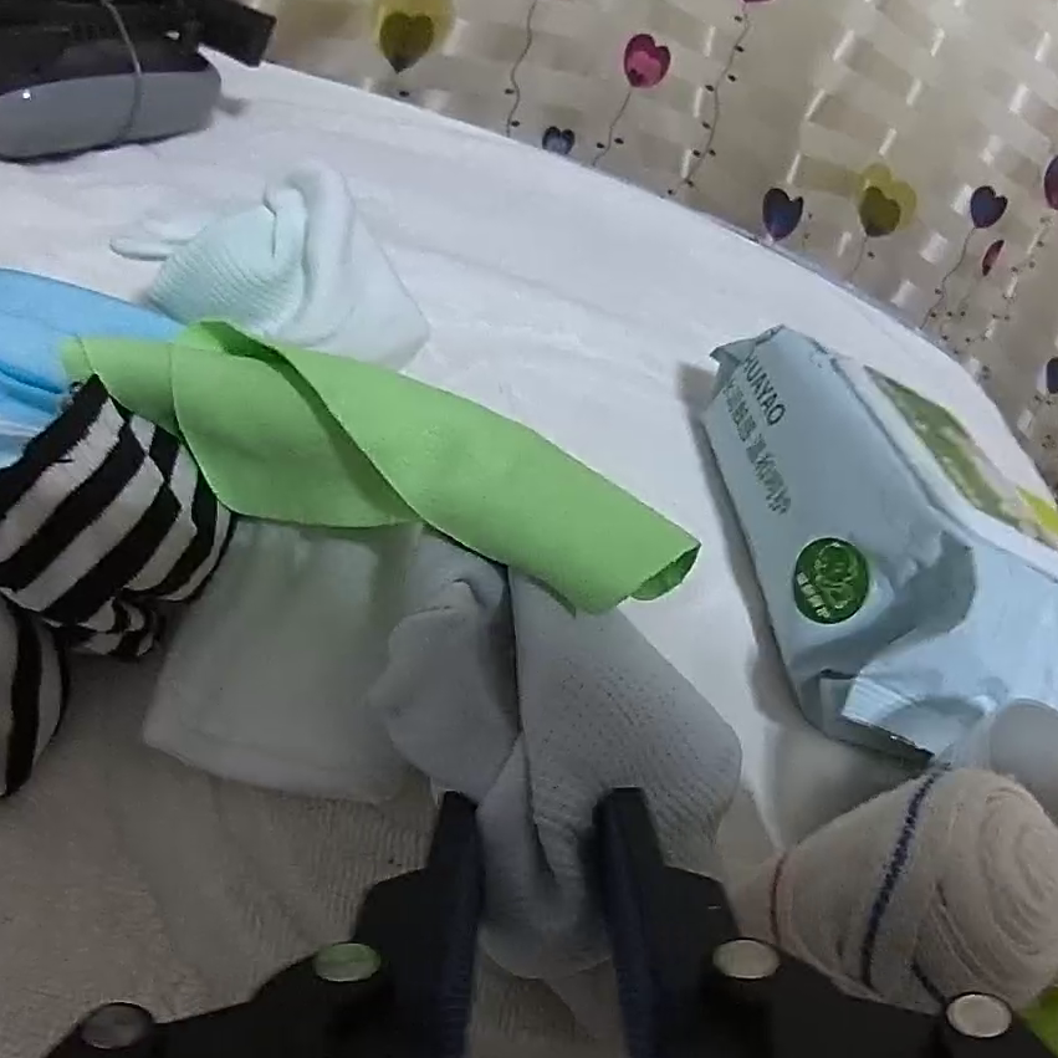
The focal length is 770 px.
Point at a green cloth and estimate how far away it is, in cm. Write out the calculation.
Position in the image: (320, 440)
Opposite edges: (358, 527), (401, 374)
Size in the image = sqrt((401 - 358)^2 + (527 - 374)^2) = 159 px
Physical size: about 2.8 cm
Distance = focal length * physical size / size in the image = 770 * 2.8 / 159 = 13.6 cm
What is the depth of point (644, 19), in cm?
47.8
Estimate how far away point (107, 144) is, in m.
0.257
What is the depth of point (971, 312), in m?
0.730
